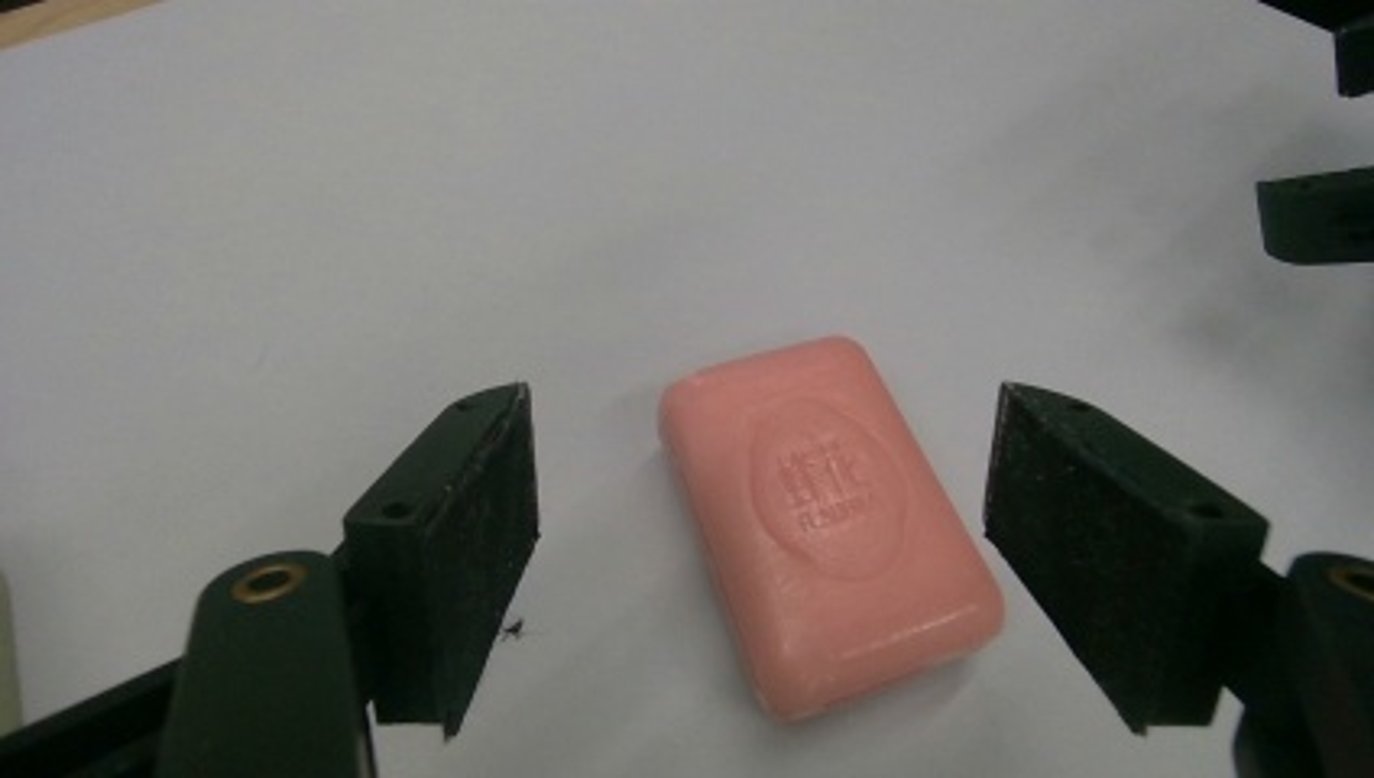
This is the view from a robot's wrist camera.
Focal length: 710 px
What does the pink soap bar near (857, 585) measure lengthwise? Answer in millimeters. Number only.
75
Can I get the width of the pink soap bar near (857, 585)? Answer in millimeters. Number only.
51
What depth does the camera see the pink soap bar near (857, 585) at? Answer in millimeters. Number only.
139
